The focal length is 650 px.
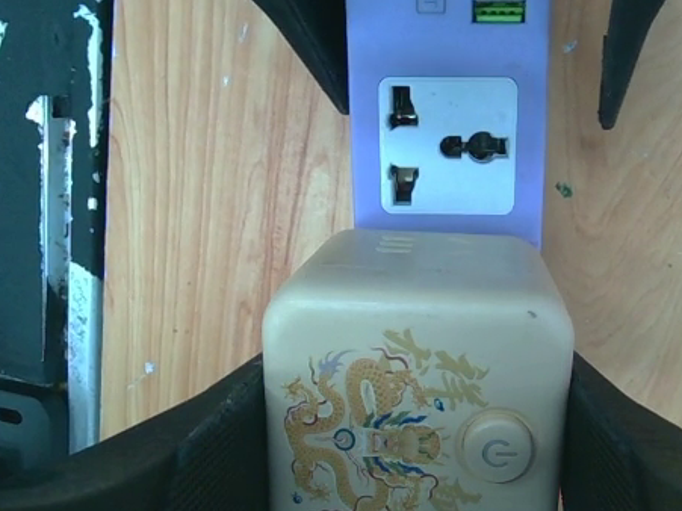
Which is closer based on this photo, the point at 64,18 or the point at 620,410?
the point at 620,410

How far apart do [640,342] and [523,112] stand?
4.04 inches

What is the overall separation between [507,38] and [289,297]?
8.2 centimetres

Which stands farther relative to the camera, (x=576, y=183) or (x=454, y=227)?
(x=576, y=183)

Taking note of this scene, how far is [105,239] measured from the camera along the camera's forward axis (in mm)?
249

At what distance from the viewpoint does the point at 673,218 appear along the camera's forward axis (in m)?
0.196

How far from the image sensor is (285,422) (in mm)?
121

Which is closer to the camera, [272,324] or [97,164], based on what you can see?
[272,324]

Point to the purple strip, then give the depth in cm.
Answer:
(445,50), 15.3 cm

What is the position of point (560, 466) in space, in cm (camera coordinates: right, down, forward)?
(4.1, 3.9, 11.6)

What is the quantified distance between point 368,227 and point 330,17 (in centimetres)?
5.2

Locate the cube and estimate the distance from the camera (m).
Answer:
(409, 369), 0.114 m

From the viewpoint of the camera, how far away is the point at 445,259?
0.134 m

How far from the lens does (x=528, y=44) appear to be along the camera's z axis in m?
0.149

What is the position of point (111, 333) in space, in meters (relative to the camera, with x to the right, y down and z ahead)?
(-0.084, 0.029, 0.258)

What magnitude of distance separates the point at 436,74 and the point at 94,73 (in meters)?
0.131

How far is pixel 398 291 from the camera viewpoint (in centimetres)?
11.5

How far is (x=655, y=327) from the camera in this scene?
206 mm

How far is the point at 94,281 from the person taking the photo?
25.5 cm
